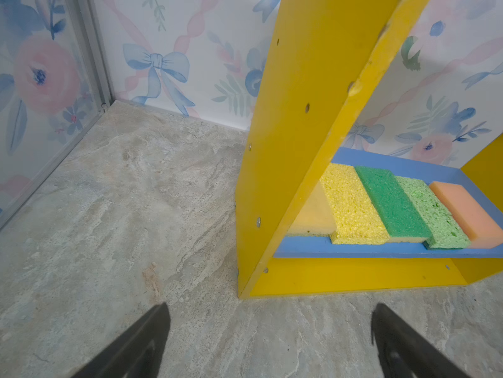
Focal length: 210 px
Question: Figure out the distance from the fingertips to the yellow sponge at (313, 223).
a. 0.082 m b. 0.145 m c. 0.258 m
Answer: b

Question: How far sideways must you move the gripper to be aligned with the light green sponge at (449, 238)?
a. 0.245 m to the right b. 0.245 m to the left
Answer: a

Question: What's the approach-axis offset to the light green sponge at (449, 238) from the fingertips?
a. 0.727 m b. 0.165 m c. 0.346 m d. 0.079 m
Answer: b

